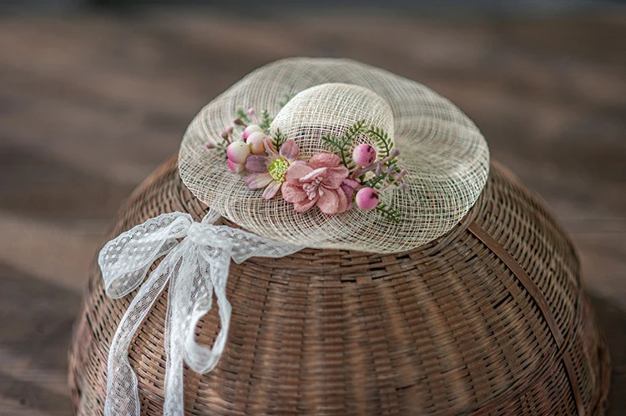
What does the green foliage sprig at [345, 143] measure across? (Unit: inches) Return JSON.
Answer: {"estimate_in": 0.7}
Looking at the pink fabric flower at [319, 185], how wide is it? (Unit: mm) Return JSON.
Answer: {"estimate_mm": 46}
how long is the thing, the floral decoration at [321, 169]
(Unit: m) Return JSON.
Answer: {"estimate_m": 0.128}
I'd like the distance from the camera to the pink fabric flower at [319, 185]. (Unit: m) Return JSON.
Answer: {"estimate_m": 0.676}
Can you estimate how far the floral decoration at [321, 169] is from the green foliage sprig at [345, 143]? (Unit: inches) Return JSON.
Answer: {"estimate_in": 0.9}
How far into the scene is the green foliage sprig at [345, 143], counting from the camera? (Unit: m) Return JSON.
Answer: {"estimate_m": 0.676}
